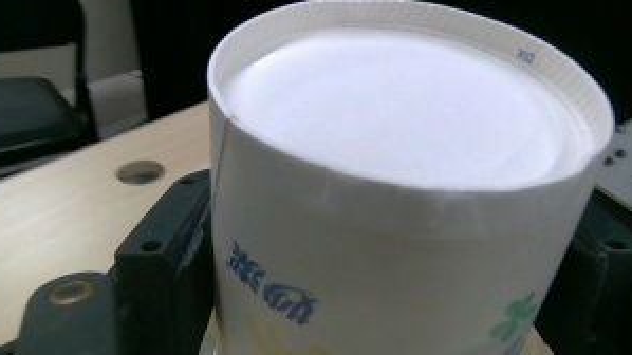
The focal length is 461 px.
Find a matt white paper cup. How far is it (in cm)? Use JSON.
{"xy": [398, 233], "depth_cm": 5.1}
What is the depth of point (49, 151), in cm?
100.3
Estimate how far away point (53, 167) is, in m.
0.48
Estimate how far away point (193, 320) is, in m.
0.07
